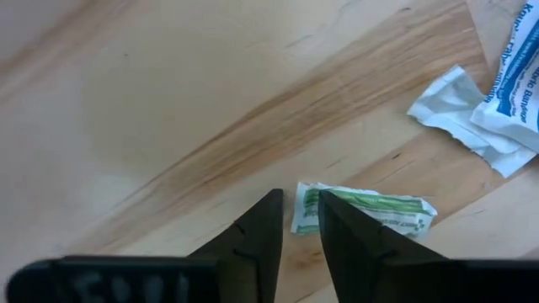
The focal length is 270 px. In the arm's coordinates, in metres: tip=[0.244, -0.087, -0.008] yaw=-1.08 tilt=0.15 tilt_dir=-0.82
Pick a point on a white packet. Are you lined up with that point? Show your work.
White packet: pixel (405, 213)
Where the gripper would land: (296, 201)
Error right in the picture ~ 0.047 m
Error up in the picture ~ -0.008 m
Picture right, in the arm's axes = (cos(yaw), sin(yaw)) = (cos(-1.08), sin(-1.08)) = (0.471, -0.882)
Picture up, in the arm's axes = (-sin(yaw), cos(yaw)) = (0.882, 0.471)
Move = error right * picture right + error up * picture up = 0.047 * (0.471, -0.882) + (-0.008) * (0.882, 0.471) = (0.015, -0.045) m
Target = tip + move = (0.244, -0.087) + (0.015, -0.045) = (0.259, -0.132) m
Distance to move = sqrt(0.015**2 + (-0.045)**2) = 0.047 m
Lined up (within 0.02 m)? 0.047 >= 0.02, so no
